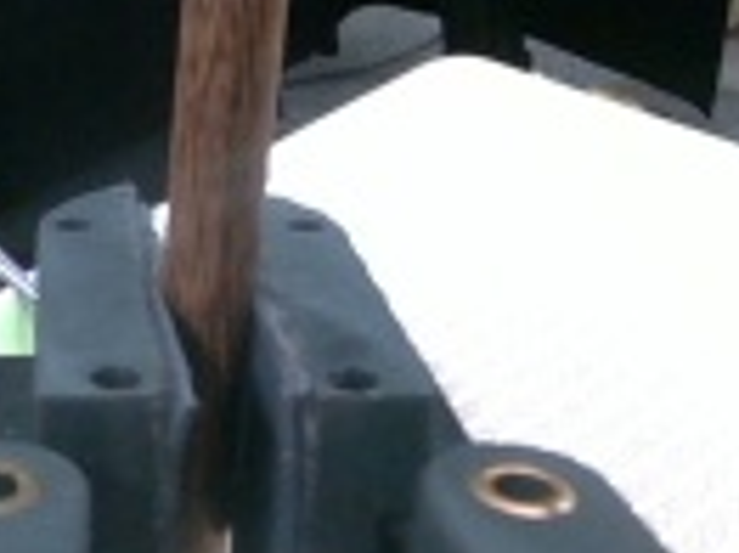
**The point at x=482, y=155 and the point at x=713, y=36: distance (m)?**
1.040

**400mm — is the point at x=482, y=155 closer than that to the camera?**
No

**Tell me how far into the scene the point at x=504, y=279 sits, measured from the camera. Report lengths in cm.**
53.3

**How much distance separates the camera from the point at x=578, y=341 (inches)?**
19.5

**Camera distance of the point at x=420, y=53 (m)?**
1.888

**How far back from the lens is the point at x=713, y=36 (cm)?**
156.5

